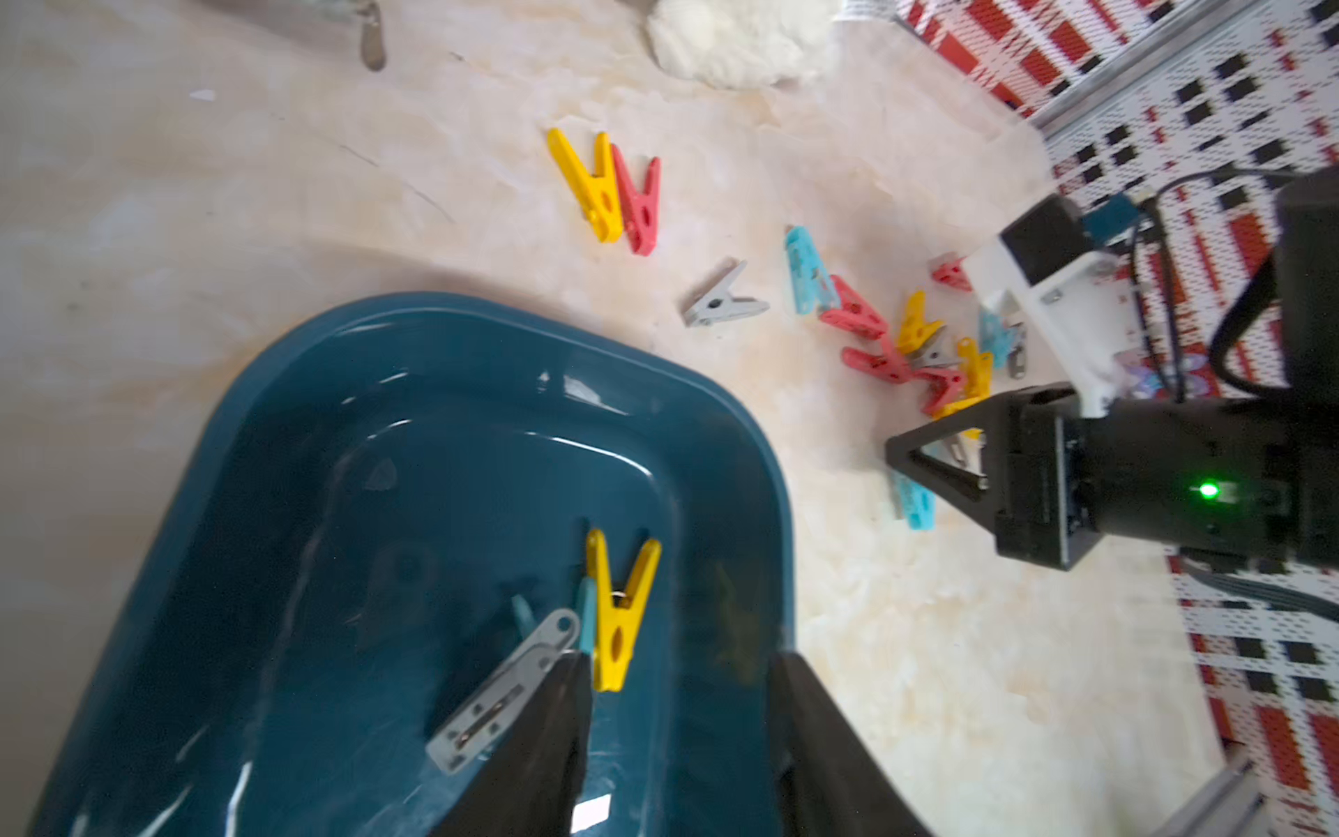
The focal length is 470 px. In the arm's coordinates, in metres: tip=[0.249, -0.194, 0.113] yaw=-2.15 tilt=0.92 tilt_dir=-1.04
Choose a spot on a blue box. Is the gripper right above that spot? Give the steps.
Blue box: pixel (326, 506)
Where the gripper would land: (555, 638)
Gap right in the image: about -0.075 m
Gap up in the image: about 0.039 m
Image right, in the arm's axes = (cos(yaw), sin(yaw)) = (cos(-2.15), sin(-2.15)) = (-0.547, -0.837)
Image up, in the arm's axes = (-sin(yaw), cos(yaw)) = (0.837, -0.547)
Move = gap right * image right + gap up * image up = -0.075 * (-0.547, -0.837) + 0.039 * (0.837, -0.547) = (0.074, 0.041) m
New position = tip + move = (0.249, -0.194) + (0.074, 0.041) = (0.323, -0.153) m
Distance to move = sqrt(0.074^2 + 0.041^2) = 0.085 m
Lined up (within 0.02 m)? 0.085 >= 0.02, so no
